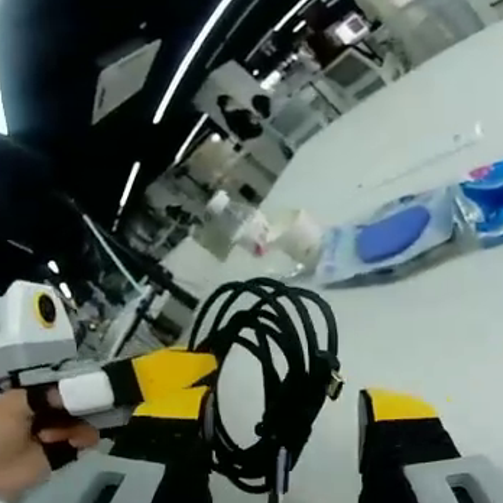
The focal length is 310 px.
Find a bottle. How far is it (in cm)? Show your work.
Position in the image: (240, 220)
Edge pixels: (229, 239), (248, 205)
Size in pixels = √((248 − 229)² + (239 − 205)²) = 39 px
Real size ≈ 6.0 cm
Depth = focal length × real size ÷ size in pixels = 310 × 6.0 ÷ 39 = 47.7 cm
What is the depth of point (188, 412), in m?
0.085
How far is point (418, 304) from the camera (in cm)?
26.4
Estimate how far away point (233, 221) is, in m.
0.461
